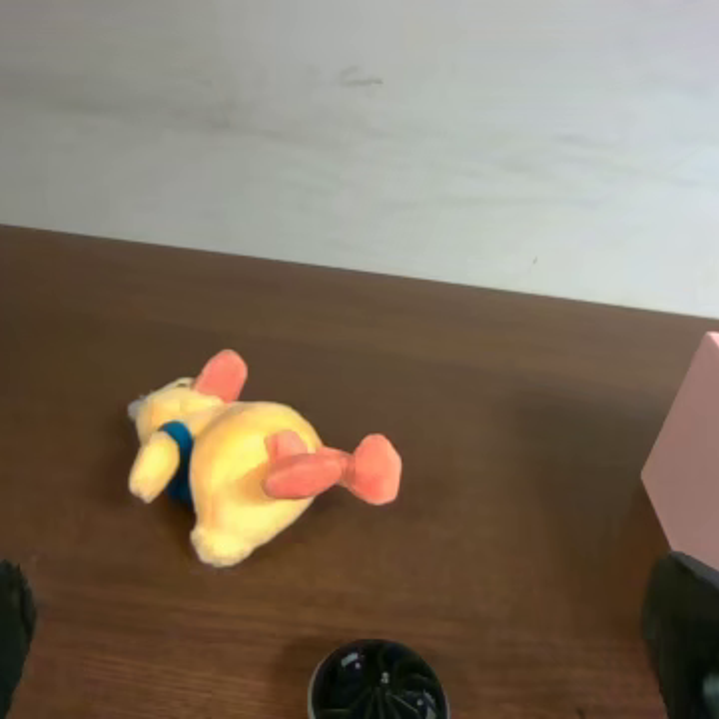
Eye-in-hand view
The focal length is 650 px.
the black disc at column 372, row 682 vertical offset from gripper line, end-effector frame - down 14.1 cm
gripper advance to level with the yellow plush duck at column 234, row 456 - 17.8 cm
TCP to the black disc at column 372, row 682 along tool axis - 9.3 cm
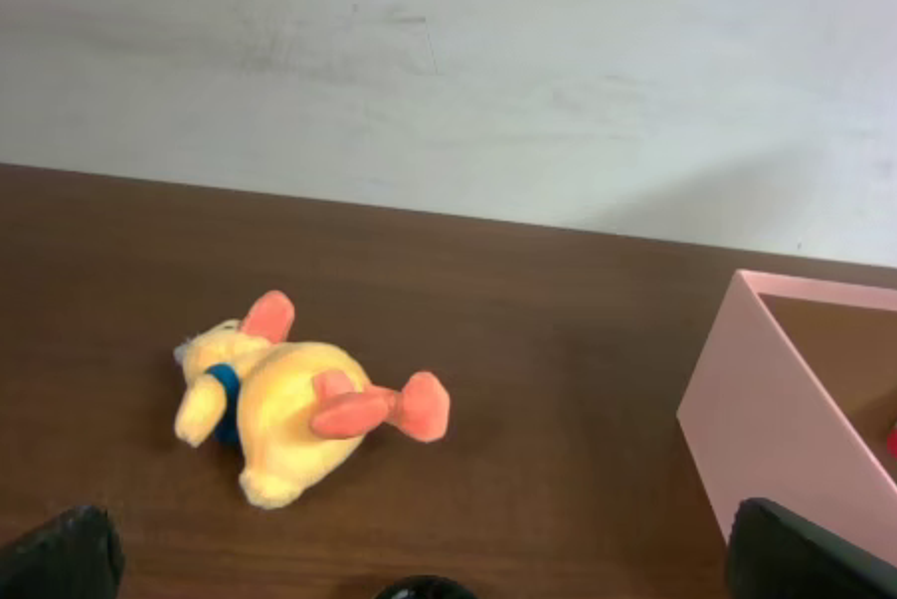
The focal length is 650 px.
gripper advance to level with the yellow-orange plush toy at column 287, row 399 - 17.5 cm
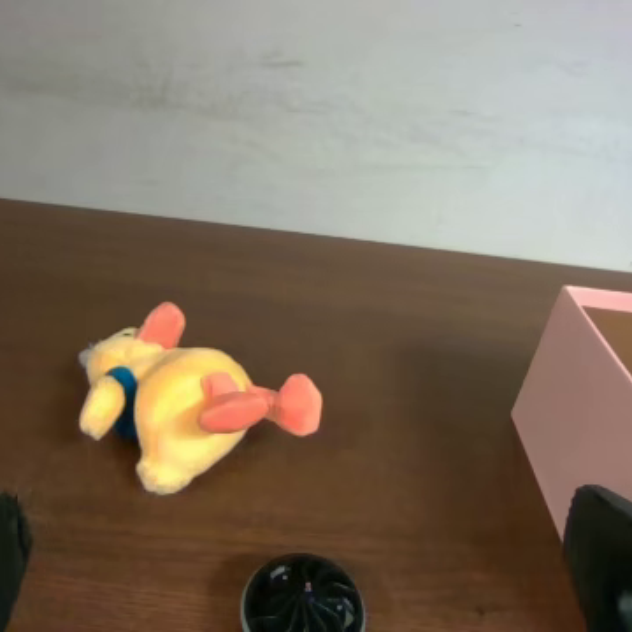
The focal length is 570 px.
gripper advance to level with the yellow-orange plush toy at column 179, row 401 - 17.4 cm
